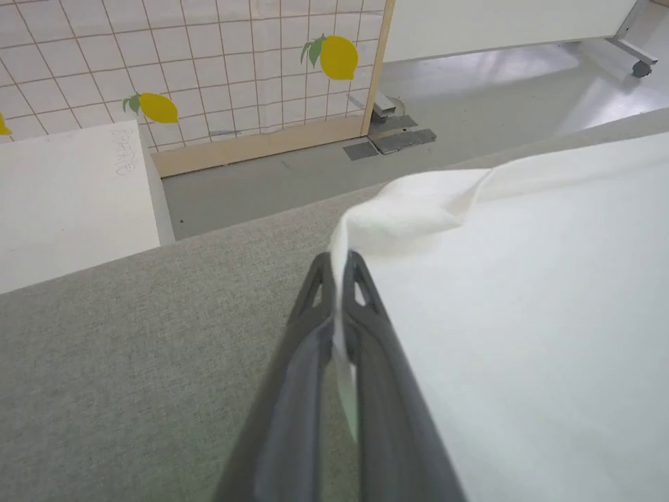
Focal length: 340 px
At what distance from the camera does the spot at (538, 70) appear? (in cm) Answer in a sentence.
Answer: From where the picture was taken, the spot at (538, 70) is about 113.8 cm away.
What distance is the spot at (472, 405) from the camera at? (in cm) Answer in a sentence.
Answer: Relative to the camera, the spot at (472, 405) sits at a depth of 12.7 cm.
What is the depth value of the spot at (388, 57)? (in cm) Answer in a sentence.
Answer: In camera coordinates, the spot at (388, 57) has a depth of 89.2 cm.
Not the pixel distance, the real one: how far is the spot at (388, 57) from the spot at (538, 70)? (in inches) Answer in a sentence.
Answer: The direct distance between the spot at (388, 57) and the spot at (538, 70) works out to 23.9 in.
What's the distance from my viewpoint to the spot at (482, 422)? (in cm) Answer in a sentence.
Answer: The spot at (482, 422) has a depth from the camera of 12.4 cm.
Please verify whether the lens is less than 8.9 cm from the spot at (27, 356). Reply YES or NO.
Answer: NO.
